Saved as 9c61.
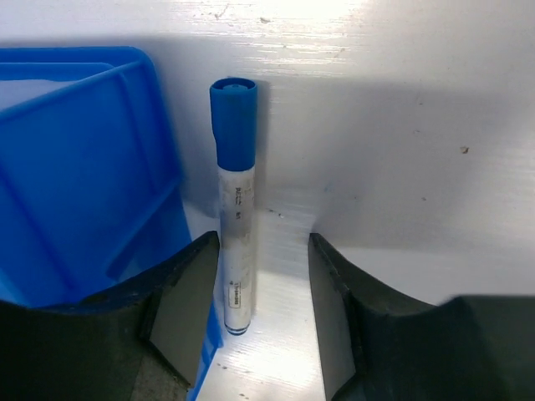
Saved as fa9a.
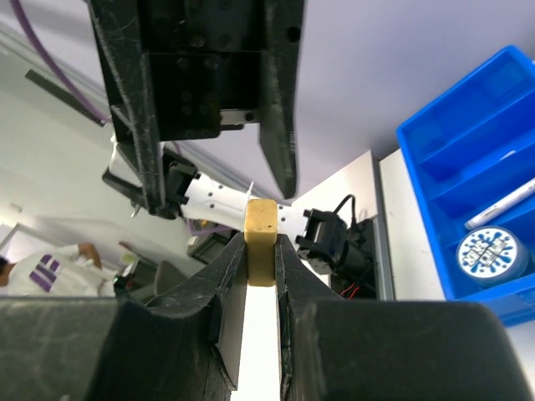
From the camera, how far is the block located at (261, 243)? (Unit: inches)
The image puts the block located at (261, 243) at a depth of 4.9 inches.
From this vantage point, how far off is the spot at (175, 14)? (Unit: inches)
Relative to the camera, the spot at (175, 14) sits at a depth of 6.2 inches.
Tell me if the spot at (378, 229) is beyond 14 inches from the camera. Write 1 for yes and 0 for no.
1
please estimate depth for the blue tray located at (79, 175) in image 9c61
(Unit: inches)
Along the camera's viewing axis, the blue tray located at (79, 175) in image 9c61 is 3.7 inches out.
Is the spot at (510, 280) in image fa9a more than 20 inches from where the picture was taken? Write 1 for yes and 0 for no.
0
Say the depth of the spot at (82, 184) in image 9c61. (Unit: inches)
The distance from the camera to the spot at (82, 184) in image 9c61 is 3.7 inches.
